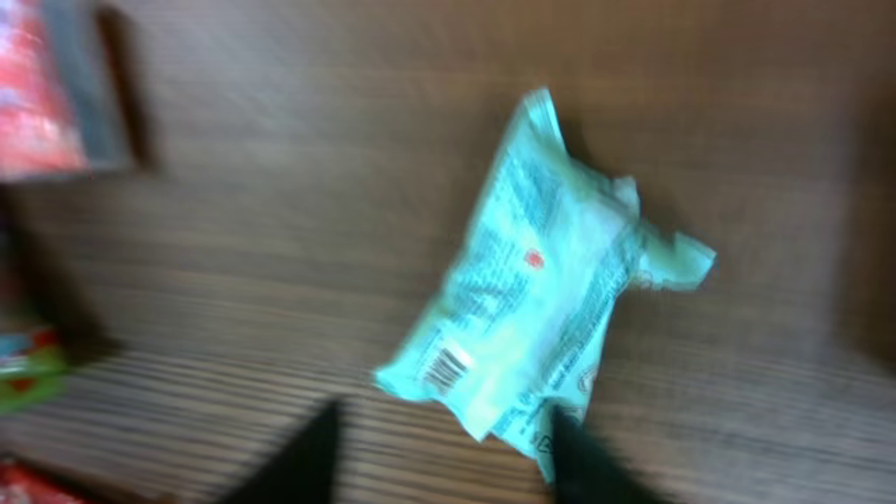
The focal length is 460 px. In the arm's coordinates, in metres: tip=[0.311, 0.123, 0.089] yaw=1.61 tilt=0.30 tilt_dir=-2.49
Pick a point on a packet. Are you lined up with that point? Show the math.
Packet: at (499, 354)
Spot straight below the gripper: (475, 321)
Offset right in the picture ≈ 0.008 m
Offset up in the picture ≈ -0.010 m
Picture right, in the arm's axes = (cos(yaw), sin(yaw)) = (cos(1.61), sin(1.61)) = (-0.039, 0.999)
Picture up, in the arm's axes = (-sin(yaw), cos(yaw)) = (-0.999, -0.039)
Move = offset right × picture right + offset up × picture up = 0.008 × (-0.039, 0.999) + (-0.010) × (-0.999, -0.039) = (0.010, 0.008) m
Target = tip + move = (0.311, 0.123) + (0.010, 0.008) = (0.321, 0.131) m
Length of the move = √(0.010² + 0.008²) = 0.013 m
Lined up (within 0.02 m)? 0.013 < 0.02, so yes
